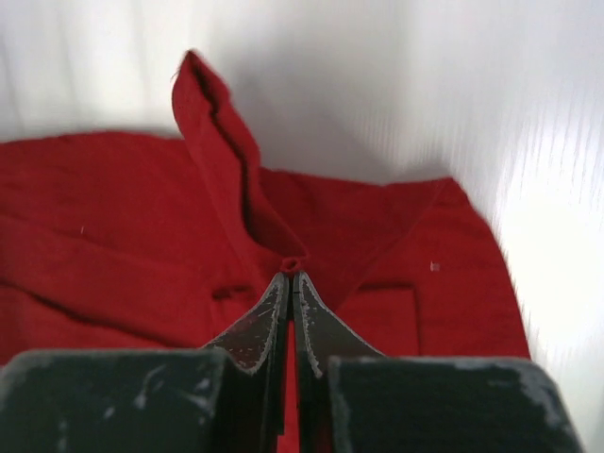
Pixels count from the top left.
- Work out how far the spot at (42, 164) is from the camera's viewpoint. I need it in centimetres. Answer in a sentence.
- From where the picture was taken, the spot at (42, 164) is about 39.5 centimeters away.
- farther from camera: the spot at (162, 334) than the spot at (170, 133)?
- yes
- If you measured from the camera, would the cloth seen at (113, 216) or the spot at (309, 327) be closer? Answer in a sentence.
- In the depth comparison of the cloth seen at (113, 216) and the spot at (309, 327), the closer one is the spot at (309, 327).
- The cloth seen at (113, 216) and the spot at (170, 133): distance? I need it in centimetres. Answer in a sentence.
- Taking depth into account, the cloth seen at (113, 216) and the spot at (170, 133) are 11.5 centimeters apart.
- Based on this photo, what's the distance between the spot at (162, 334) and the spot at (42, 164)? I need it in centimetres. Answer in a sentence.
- The straight-line distance between the spot at (162, 334) and the spot at (42, 164) is 22.4 centimeters.
